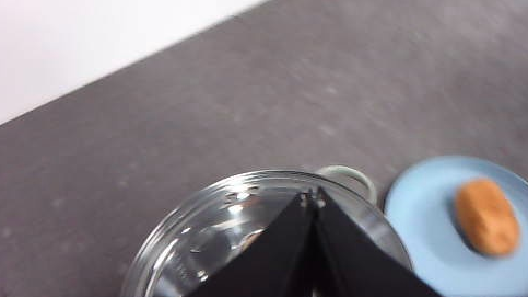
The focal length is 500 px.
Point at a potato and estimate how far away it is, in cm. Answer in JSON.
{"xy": [484, 213], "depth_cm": 54.3}
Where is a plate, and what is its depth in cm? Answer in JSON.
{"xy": [419, 207], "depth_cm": 61.2}
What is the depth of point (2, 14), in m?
0.665
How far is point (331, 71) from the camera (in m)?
0.813
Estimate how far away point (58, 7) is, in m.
0.709
